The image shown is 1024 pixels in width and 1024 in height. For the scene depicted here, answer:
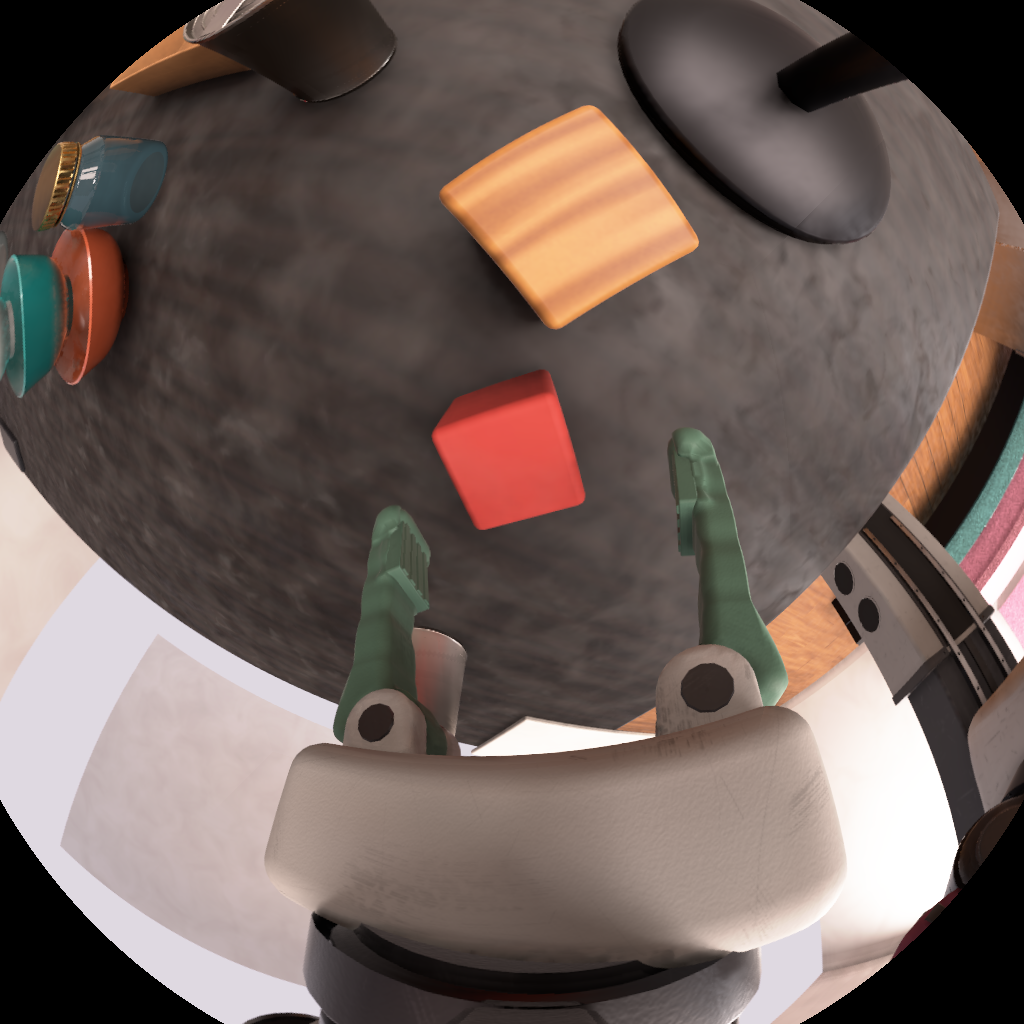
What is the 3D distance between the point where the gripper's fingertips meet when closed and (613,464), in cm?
7.1

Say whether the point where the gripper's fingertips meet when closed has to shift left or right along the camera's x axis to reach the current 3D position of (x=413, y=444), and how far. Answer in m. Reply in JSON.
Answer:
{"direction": "left", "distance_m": 0.064}

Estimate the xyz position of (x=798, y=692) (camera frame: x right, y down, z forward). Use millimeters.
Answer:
(2459, 1549, 2052)

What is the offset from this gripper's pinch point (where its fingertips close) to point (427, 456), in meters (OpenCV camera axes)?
(-0.056, -0.025, 0.053)

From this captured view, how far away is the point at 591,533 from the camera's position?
0.21 metres

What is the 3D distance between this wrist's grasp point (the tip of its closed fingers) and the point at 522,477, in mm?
10

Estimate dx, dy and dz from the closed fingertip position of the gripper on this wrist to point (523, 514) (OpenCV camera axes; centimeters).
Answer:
(-0.5, 0.7, 1.2)

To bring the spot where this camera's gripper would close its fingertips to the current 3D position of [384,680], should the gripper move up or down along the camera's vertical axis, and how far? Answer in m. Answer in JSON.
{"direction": "down", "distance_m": 0.046}

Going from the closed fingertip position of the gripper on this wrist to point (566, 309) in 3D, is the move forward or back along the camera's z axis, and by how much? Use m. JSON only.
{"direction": "back", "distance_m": 0.043}

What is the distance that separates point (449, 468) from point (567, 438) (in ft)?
0.15

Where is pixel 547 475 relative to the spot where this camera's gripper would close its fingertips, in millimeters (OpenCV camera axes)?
(4, -8, 1)

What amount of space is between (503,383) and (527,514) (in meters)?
0.06

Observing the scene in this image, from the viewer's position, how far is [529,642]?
0.28 metres

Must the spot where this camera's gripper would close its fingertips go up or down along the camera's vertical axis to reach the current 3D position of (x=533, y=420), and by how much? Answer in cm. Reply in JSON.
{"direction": "up", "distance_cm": 2.7}

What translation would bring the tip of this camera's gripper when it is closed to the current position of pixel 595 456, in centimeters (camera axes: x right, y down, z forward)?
(3.5, -2.4, 4.9)

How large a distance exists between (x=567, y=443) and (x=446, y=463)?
47 mm

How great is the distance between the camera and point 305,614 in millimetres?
282

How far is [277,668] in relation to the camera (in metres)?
0.36

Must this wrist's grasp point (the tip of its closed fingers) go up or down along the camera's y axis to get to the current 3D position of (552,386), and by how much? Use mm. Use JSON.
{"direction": "up", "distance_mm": 44}

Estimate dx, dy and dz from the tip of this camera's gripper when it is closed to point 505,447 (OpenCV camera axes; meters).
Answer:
(-0.013, -0.018, -0.005)
